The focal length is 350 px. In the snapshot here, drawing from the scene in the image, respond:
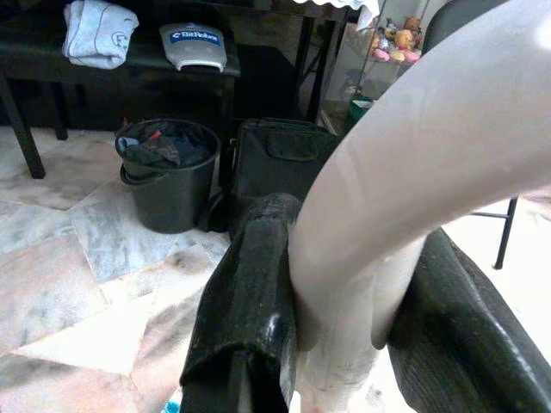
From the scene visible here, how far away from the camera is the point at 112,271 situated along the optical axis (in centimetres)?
90.6

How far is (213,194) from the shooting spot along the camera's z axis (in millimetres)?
1047

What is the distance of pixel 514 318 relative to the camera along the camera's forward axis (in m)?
0.064

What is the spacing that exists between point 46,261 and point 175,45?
0.667 m

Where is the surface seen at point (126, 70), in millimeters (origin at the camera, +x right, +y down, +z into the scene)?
(-393, -339, 910)

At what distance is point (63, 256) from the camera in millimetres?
915

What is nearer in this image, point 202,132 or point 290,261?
point 290,261

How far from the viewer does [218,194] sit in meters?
1.029

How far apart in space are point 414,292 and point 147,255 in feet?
3.236

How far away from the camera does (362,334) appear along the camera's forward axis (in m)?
0.065

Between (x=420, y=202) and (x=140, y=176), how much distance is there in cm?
90.6

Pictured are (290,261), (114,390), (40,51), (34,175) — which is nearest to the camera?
(290,261)

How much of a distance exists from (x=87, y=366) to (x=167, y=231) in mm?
394

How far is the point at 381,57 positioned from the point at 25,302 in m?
1.426

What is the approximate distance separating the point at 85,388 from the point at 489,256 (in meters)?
1.232

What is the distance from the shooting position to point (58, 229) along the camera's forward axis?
3.203 feet

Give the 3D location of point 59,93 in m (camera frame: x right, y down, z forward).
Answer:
(-0.756, -0.371, 1.205)

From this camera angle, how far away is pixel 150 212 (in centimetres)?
96.7

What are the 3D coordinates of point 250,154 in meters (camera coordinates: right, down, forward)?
(-0.079, -0.137, 1.044)

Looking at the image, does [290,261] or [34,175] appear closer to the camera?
[290,261]

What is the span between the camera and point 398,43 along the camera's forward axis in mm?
1444

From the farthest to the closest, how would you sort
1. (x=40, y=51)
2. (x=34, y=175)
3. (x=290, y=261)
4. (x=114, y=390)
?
(x=34, y=175) → (x=40, y=51) → (x=114, y=390) → (x=290, y=261)

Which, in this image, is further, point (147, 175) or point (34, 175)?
point (34, 175)
